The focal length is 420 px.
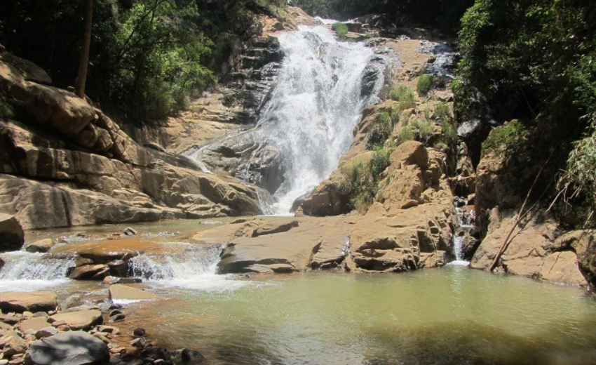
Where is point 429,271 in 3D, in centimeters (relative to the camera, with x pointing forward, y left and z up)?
(895, -282, -191)

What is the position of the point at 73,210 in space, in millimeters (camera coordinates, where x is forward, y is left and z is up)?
(12859, 6940, -855)

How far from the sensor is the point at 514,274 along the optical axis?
8391mm

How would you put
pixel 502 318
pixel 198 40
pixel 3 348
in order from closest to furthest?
pixel 3 348 → pixel 502 318 → pixel 198 40

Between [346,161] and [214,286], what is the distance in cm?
890

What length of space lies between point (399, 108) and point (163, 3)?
1286 centimetres

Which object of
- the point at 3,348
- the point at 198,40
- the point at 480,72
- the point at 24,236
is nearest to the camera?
the point at 3,348

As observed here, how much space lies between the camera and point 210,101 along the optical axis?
1165 inches

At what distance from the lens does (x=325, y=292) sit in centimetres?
738

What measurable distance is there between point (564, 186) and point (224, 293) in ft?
22.8

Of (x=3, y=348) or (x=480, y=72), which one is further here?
(x=480, y=72)

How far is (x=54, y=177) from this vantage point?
12.9 meters

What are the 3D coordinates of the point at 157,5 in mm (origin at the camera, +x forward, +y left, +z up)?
(19156, 6468, 8145)

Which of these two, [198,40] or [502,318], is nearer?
[502,318]

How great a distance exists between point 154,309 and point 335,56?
1080 inches

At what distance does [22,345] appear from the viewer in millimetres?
4320

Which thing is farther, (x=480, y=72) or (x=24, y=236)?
(x=480, y=72)

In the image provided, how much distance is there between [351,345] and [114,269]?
5740 millimetres

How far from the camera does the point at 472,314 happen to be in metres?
5.99

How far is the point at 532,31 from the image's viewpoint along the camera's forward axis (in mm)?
10883

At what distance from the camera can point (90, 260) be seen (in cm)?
871

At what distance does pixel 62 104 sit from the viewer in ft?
43.1

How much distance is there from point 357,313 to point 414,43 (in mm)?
31063
